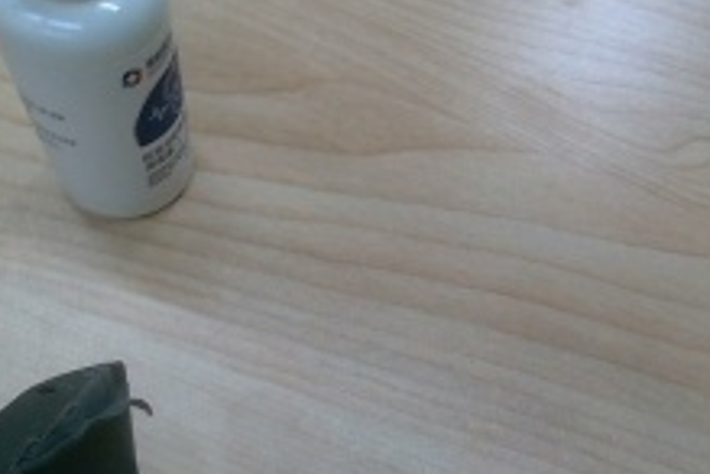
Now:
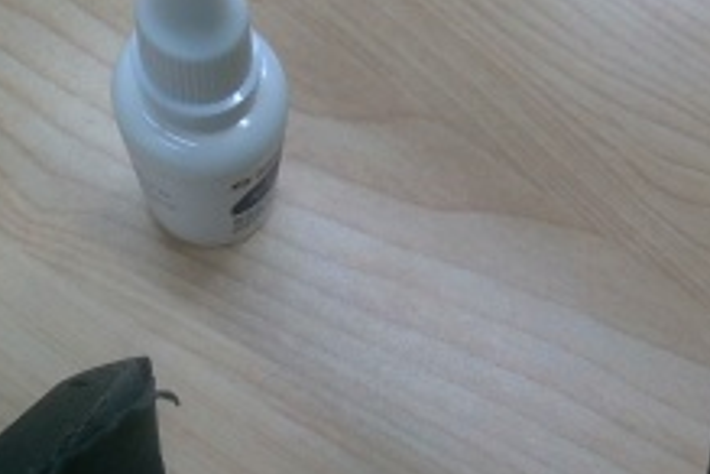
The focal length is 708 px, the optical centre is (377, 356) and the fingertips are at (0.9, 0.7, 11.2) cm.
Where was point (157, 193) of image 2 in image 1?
[50, 120]
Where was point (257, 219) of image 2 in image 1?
[173, 171]
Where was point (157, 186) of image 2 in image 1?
[47, 106]
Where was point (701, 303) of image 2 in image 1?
[664, 198]
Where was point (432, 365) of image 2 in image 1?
[393, 297]
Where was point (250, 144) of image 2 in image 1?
[137, 13]
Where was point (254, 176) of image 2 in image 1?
[145, 68]
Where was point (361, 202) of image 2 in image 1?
[284, 160]
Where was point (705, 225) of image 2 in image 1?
[643, 130]
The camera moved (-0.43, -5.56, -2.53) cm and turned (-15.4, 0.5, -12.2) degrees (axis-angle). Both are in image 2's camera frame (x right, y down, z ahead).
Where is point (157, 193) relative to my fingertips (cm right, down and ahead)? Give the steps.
Same point in image 1: (50, 120)
Lens distortion: small
Without the rotation = (50, 120) rotated by (15.4, -0.5, 12.2) degrees = (79, -199)
Parallax in y = -199 - 193 = -392 px
Pixels from centre = -199 - 356 = -555 px
Depth = (focal length · move down - pixels from centre · move ahead) / parallax = (708 · (-5.56) - (-555) · (-2.53)) / (-392) = (-3936.48 - 1404.15) / (-392) = -5340.63 / (-392) = 13.6 cm
Right of the camera = (x - centre x) · depth / focal length = (157 - 377) · 13.6 / 708 = -4.2 cm
Down from the camera = (y - centre y) · depth / focal length = (193 - 356) · 13.6 / 708 = -3.1 cm
Offset = (right, down, depth) - fingertips = (-4.2, -3.1, 13.6) - (0.9, 0.7, 11.2) = (-5.1, -3.8, 2.4) cm
Between the fingers? no
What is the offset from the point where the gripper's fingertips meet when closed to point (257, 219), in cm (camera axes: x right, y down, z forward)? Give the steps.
Same point in image 1: (173, 171)
Lens distortion: small
Without the rotation = (173, 171) rotated by (15.4, -0.5, 12.2) degrees = (211, -100)
Parallax in y = -100 - 219 = -319 px
Pixels from centre = -100 - 356 = -456 px
Depth = (focal length · move down - pixels from centre · move ahead) / parallax = (708 · (-5.56) - (-456) · (-2.53)) / (-319) = (-3936.48 - 1153.68) / (-319) = -5090.16 / (-319) = 16.0 cm
Right of the camera = (x - centre x) · depth / focal length = (257 - 377) · 16.0 / 708 = -2.7 cm
Down from the camera = (y - centre y) · depth / focal length = (219 - 356) · 16.0 / 708 = -3.1 cm
Offset = (right, down, depth) - fingertips = (-2.7, -3.1, 16.0) - (0.9, 0.7, 11.2) = (-3.6, -3.8, 4.8) cm
Between the fingers? no
